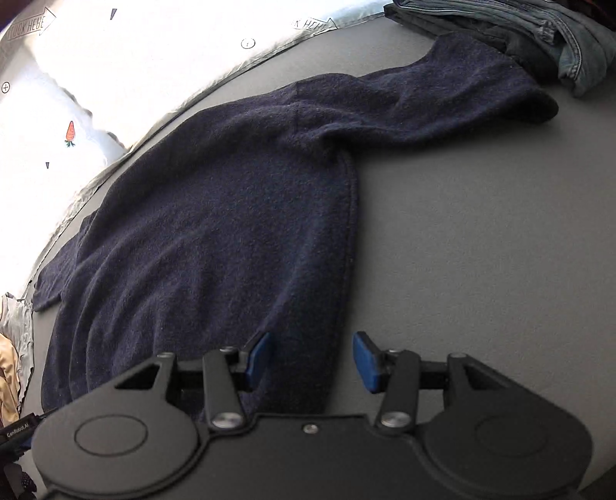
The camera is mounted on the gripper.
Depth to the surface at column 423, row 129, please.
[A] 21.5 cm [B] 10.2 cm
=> A
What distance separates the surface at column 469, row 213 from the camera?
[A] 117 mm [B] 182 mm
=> B
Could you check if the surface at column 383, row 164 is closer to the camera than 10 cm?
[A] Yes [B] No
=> B
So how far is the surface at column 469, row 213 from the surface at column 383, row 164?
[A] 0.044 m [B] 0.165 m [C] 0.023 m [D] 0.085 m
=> D
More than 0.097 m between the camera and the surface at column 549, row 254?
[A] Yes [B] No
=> A
